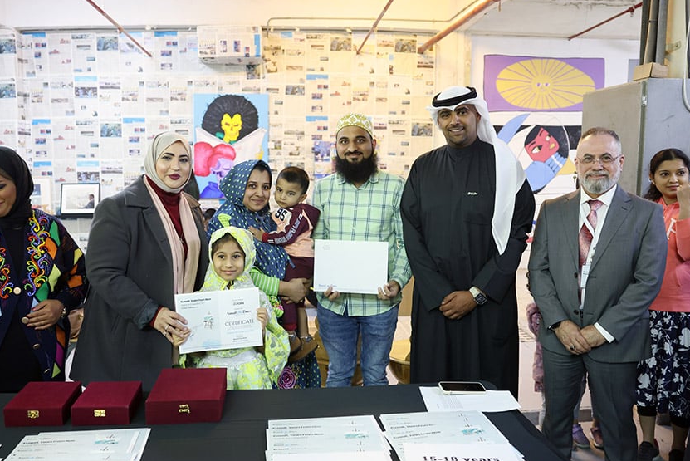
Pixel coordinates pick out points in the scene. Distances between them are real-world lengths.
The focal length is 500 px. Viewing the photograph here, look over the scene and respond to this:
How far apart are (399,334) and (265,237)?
10.1ft

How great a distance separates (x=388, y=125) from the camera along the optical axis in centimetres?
675

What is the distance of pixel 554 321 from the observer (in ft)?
8.00

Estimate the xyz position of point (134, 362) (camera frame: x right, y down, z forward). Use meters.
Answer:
(-0.92, 0.58, 2.11)

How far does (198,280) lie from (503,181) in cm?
161

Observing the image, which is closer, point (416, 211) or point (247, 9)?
point (416, 211)

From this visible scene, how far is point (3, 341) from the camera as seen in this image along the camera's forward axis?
1.97 m

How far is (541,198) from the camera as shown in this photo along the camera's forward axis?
732cm

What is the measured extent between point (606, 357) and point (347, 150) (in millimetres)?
1599

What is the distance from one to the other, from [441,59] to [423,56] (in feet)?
0.81

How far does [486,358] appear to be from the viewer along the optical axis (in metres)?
2.62

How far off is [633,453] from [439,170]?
163 centimetres

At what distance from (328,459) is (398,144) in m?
5.89

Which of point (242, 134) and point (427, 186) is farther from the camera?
point (242, 134)

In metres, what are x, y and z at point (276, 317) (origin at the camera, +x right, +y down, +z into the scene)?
(-0.35, 0.44, 2.50)

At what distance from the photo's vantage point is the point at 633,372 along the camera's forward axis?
2.39 meters

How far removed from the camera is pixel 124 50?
6.27 m

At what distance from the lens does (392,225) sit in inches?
109

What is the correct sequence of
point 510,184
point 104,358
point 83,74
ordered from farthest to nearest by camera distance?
point 83,74, point 510,184, point 104,358

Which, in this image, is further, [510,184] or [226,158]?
[226,158]

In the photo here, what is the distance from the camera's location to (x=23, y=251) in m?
2.02

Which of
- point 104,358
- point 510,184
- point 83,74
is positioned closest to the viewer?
point 104,358

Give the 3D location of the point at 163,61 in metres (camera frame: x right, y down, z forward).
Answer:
(-2.36, -2.18, 6.34)
